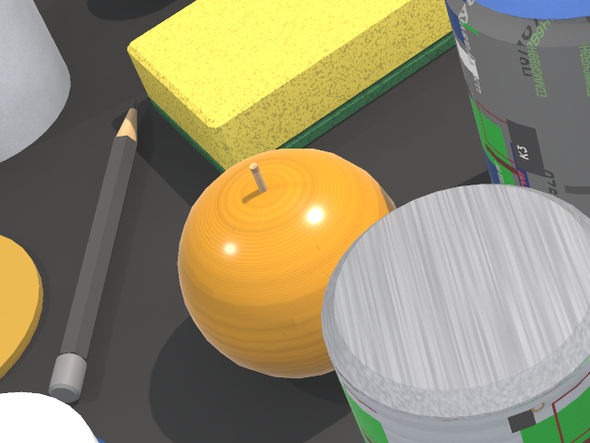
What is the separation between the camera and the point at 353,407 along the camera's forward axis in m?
0.331

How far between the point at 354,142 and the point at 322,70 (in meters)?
0.030

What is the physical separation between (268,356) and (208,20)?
6.67 inches

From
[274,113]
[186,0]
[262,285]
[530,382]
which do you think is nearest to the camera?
[530,382]

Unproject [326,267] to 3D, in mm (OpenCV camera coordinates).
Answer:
(9, 13, 431)

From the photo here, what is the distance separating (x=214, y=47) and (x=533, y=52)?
7.08 inches

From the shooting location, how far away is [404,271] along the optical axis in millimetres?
330

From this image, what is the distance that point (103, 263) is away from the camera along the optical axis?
0.528 m

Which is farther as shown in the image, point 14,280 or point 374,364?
point 14,280

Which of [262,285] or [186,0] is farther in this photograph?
[186,0]

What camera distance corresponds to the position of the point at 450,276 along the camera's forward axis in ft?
1.067

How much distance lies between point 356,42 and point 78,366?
154 mm

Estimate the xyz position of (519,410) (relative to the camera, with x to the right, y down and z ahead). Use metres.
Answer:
(0.046, 0.039, 0.304)

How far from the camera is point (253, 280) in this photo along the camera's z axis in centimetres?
43.2

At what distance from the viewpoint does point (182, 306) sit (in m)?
0.513

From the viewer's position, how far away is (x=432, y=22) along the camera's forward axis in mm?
553

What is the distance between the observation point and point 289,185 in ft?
1.447

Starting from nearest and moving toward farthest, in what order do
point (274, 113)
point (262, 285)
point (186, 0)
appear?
point (262, 285), point (274, 113), point (186, 0)

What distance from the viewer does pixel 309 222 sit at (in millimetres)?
433

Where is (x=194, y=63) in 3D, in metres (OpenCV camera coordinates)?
(-0.037, -0.059, 0.548)

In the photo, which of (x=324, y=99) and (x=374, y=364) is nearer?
(x=374, y=364)

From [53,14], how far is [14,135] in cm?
8.7
